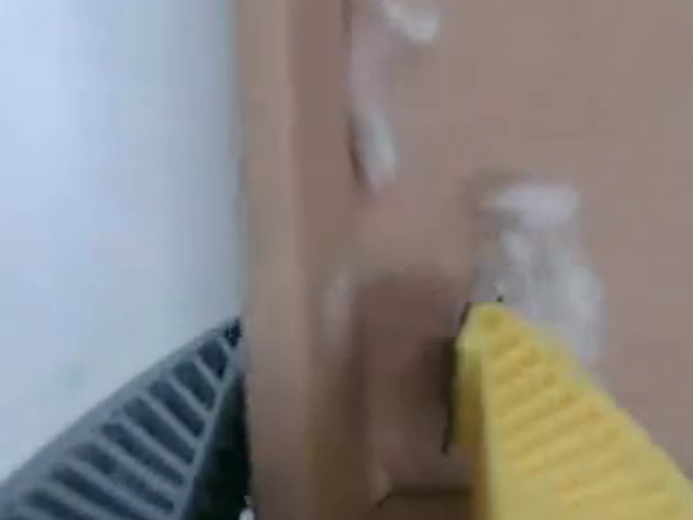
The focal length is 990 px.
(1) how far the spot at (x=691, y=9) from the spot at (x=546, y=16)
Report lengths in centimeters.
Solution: 2.0
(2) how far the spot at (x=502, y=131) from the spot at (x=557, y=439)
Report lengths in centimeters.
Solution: 4.7
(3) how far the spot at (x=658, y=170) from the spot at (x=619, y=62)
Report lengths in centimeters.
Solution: 1.6
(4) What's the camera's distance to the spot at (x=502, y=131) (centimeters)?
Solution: 14.1
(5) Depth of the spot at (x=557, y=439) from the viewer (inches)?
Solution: 4.5
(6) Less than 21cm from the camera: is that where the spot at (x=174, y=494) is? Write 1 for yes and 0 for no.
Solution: 1
